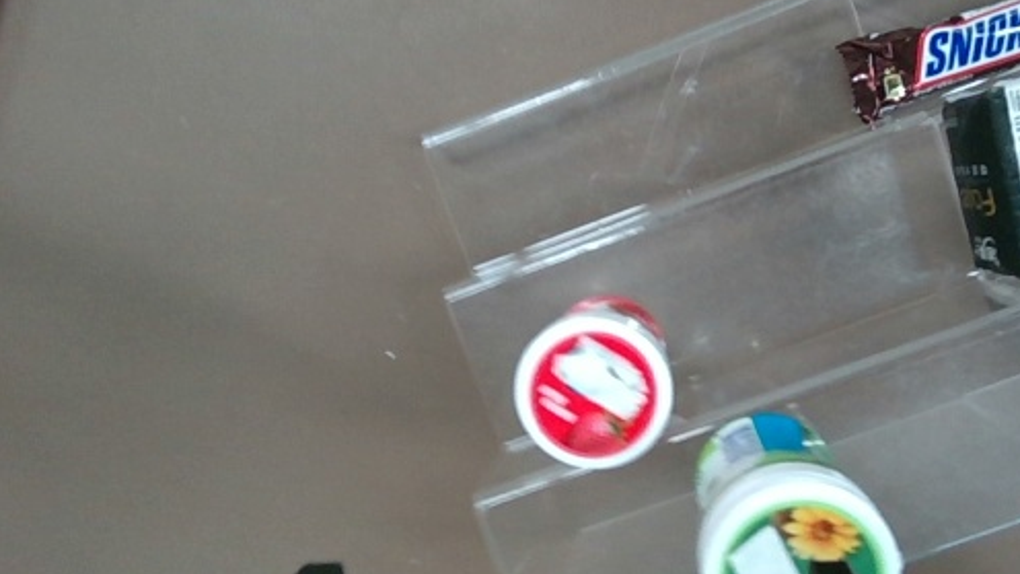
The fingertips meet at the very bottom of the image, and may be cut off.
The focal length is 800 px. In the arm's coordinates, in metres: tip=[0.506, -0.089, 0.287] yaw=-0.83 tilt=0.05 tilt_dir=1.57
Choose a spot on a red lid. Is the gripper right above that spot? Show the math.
Red lid: at (593, 383)
Going straight down, the gripper lands at: (619, 416)
Offset right in the image ≈ -0.008 m
Offset up in the image ≈ 0.012 m
Image right, in the arm's axes = (cos(yaw), sin(yaw)) = (cos(-0.83), sin(-0.83)) = (0.675, -0.738)
Image up, in the arm's axes = (-sin(yaw), cos(yaw)) = (0.738, 0.675)
Move = offset right · image right + offset up · image up = -0.008 · (0.675, -0.738) + 0.012 · (0.738, 0.675) = (0.003, 0.014) m
Target = tip + move = (0.506, -0.089) + (0.003, 0.014) = (0.509, -0.075) m
Length of the move = √(0.003² + 0.014²) = 0.014 m
Lined up (within 0.02 m)? 0.014 < 0.02, so yes
